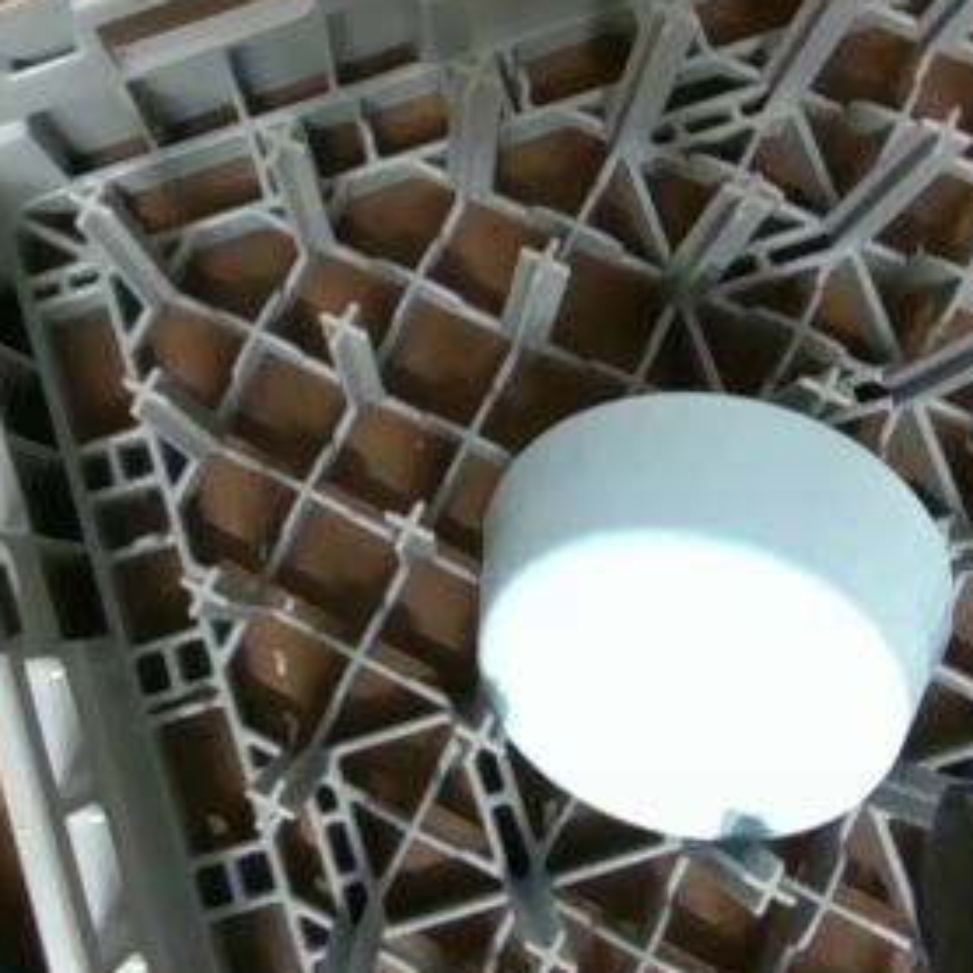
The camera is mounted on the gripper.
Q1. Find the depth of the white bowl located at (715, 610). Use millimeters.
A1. From the lens, the white bowl located at (715, 610) is about 249 mm away.

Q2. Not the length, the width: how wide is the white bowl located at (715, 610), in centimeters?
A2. The real-world width of the white bowl located at (715, 610) is close to 10.5 cm.

